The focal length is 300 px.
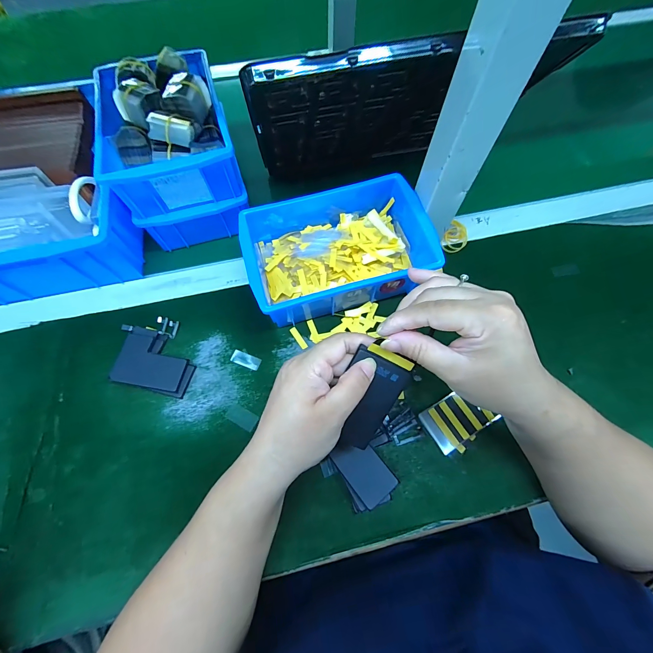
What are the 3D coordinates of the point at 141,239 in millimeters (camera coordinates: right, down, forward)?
(-244, -115, 391)

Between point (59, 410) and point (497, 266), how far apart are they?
0.532 m

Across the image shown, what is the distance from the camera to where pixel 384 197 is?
0.377 metres

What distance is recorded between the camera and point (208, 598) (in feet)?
0.621

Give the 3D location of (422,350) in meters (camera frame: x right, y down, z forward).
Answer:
(0.066, 0.016, 0.202)

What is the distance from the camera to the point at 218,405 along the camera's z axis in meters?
0.314

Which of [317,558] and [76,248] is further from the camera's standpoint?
[76,248]

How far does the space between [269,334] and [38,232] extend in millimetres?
284

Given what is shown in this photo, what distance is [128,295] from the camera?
1.207 ft

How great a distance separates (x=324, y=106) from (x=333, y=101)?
0.40 inches

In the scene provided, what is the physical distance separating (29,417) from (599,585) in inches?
19.48

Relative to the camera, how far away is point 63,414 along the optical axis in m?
0.309

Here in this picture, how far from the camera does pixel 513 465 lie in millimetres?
287

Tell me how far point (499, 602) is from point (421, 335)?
0.175 m

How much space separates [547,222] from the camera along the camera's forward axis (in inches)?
15.85

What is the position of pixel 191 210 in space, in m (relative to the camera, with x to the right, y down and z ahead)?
(-0.158, -0.136, 0.347)

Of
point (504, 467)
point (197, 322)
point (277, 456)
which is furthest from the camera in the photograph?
point (197, 322)

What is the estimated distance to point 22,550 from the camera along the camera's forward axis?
0.860 ft

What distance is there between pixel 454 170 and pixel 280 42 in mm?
726

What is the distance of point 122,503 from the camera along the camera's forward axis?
27.7cm

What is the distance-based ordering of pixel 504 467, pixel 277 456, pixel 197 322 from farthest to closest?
pixel 197 322 > pixel 504 467 > pixel 277 456

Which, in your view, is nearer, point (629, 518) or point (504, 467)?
point (629, 518)

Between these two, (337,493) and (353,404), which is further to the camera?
(337,493)
